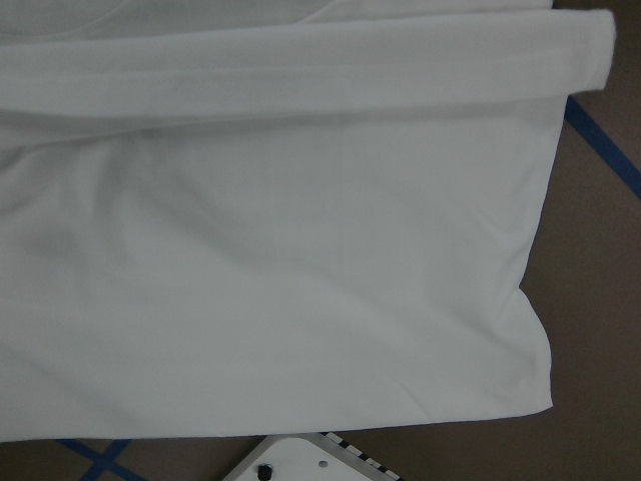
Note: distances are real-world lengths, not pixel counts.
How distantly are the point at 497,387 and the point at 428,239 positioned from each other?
116 millimetres

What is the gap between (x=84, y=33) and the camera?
0.786 ft

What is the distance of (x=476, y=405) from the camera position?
313 mm

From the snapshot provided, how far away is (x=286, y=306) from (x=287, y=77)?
0.137 metres

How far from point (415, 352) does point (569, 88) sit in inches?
7.09

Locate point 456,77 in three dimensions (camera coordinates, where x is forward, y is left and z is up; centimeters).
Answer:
(25.0, -7.3, 8.7)

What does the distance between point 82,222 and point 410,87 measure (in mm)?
204

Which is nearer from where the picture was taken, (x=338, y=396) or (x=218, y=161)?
(x=218, y=161)

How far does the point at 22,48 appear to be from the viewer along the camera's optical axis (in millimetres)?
241

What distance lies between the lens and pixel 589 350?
0.314m

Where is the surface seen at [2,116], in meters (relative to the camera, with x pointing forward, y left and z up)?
(0.252, 0.175, 0.067)

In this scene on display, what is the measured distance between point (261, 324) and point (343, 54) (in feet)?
0.552

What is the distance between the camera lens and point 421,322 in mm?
297

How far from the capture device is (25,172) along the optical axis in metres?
0.263

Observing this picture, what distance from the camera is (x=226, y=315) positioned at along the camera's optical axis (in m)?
0.295

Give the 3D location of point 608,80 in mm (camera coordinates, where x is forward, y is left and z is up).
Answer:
(252, -157, 87)

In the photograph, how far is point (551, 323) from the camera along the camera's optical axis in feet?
1.004

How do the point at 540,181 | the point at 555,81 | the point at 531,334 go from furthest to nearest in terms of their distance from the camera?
the point at 531,334, the point at 540,181, the point at 555,81

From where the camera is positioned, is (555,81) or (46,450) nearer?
(555,81)

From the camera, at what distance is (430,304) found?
294 mm

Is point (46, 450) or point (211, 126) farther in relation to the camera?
point (46, 450)

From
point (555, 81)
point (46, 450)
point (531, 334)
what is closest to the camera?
point (555, 81)

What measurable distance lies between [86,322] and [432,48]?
26.3 cm
